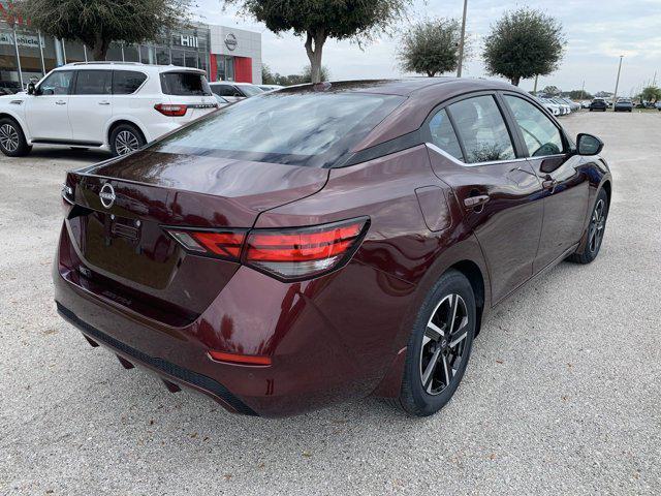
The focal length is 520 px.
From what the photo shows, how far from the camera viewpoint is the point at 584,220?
429 centimetres

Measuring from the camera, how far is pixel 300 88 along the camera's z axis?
3242 millimetres

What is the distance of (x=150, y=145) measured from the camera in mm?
2893

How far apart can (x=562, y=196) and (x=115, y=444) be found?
10.3 feet

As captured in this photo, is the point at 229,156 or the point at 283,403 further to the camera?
the point at 229,156

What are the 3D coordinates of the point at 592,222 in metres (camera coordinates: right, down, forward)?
(2.34, -0.23, 4.67)

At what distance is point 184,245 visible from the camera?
6.29 feet

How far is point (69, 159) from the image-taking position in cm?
1102

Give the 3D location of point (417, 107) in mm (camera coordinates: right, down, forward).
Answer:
(418, -671, 2508)

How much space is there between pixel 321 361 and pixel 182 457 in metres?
0.87

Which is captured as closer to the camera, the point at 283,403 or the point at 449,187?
the point at 283,403

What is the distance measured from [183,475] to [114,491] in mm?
265

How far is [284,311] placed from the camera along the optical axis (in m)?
1.78

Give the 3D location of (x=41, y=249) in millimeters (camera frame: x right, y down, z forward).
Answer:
(-2775, 15, 5031)

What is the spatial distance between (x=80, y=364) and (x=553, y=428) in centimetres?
255

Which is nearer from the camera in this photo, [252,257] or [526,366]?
[252,257]

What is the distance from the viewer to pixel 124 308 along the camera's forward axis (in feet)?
7.00

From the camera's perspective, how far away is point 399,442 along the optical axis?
7.80ft

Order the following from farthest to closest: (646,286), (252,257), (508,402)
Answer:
(646,286) > (508,402) > (252,257)

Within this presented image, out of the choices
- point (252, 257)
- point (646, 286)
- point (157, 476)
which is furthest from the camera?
point (646, 286)

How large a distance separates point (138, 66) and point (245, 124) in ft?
25.7

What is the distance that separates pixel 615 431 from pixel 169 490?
202cm

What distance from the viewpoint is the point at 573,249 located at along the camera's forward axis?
4.35 meters
